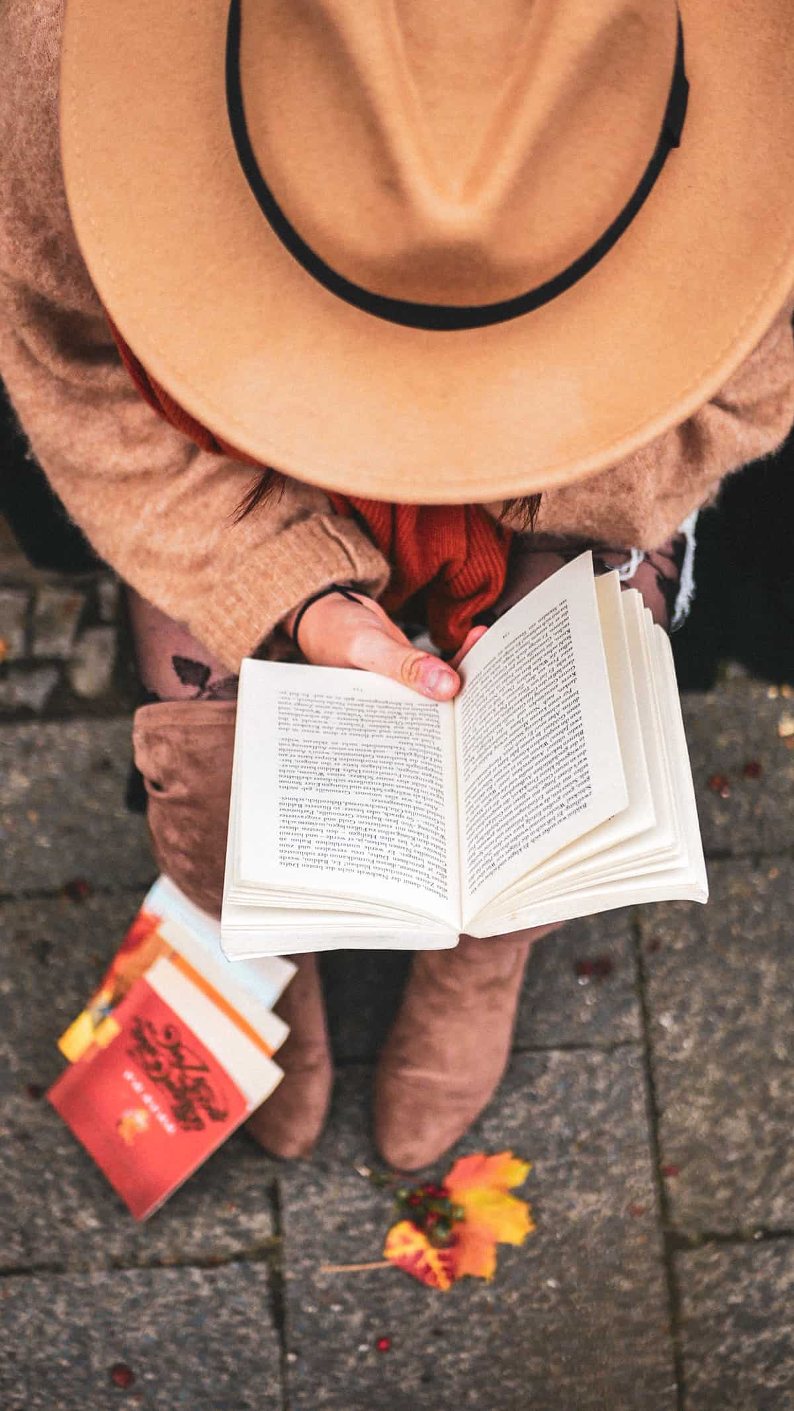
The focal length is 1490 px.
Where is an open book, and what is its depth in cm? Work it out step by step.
Location: (463, 786)
Opposite edges: (226, 862), (679, 718)
Span in the image = sqrt((679 - 226)^2 + (862 - 718)^2) = 475 px
True span ≈ 24.7 cm
Depth = focal length * true span / span in the image = 1490 * 24.7 / 475 = 77.5 cm
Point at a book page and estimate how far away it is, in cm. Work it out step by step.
Location: (533, 737)
Opposite edges: (466, 923), (575, 559)
Span in the image = sqrt((575 - 466)^2 + (923 - 559)^2) = 380 px
True span ≈ 19.8 cm
Depth = focal length * true span / span in the image = 1490 * 19.8 / 380 = 77.6 cm
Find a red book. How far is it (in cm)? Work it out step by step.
Location: (161, 1088)
Opposite edges: (113, 1184), (206, 998)
Span in the image = sqrt((206 - 113)^2 + (1184 - 998)^2) = 208 px
True span ≈ 14.2 cm
Depth = focal length * true span / span in the image = 1490 * 14.2 / 208 = 101.7 cm
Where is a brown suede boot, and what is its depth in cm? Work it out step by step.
Location: (448, 1044)
Opposite edges: (395, 1165), (497, 937)
Span in the image = sqrt((497 - 395)^2 + (1165 - 937)^2) = 250 px
True span ≈ 17.4 cm
Depth = focal length * true span / span in the image = 1490 * 17.4 / 250 = 103.7 cm
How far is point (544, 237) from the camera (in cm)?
65.4
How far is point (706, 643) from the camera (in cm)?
111.9
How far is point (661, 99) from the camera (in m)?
0.656
